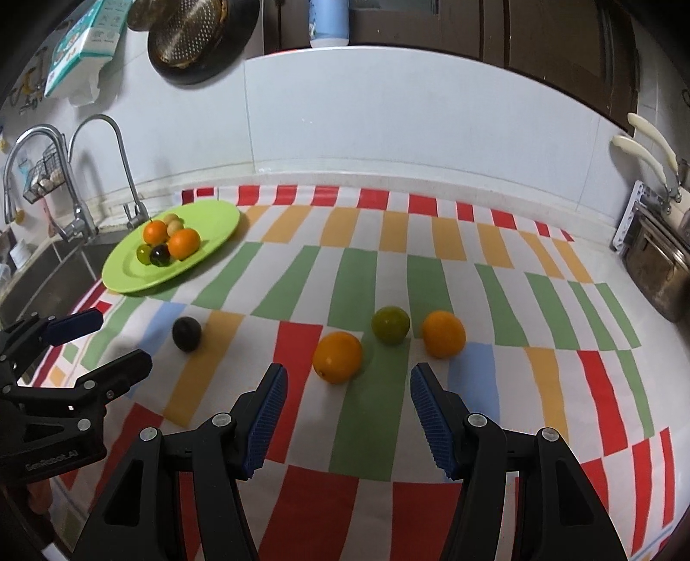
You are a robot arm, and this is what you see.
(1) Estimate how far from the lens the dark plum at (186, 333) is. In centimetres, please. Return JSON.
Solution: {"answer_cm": 18.1}
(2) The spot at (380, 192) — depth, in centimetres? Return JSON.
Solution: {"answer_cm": 38.2}
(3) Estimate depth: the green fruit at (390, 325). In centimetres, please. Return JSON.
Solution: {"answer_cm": 18.7}
